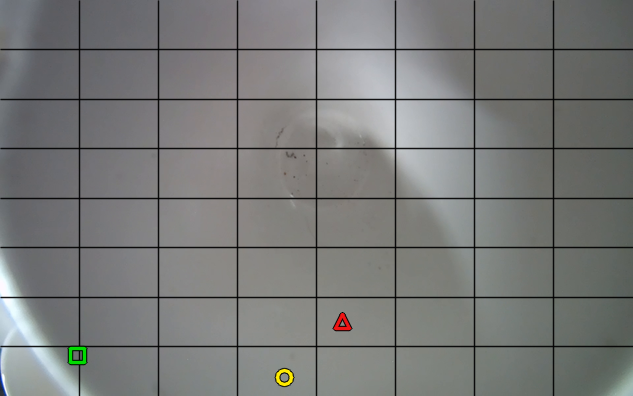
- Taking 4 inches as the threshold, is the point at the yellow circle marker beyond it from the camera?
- No
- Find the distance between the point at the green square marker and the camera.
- About 2 inches
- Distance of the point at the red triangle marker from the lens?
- About 3 inches
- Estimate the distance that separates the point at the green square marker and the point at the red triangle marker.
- About 3 inches
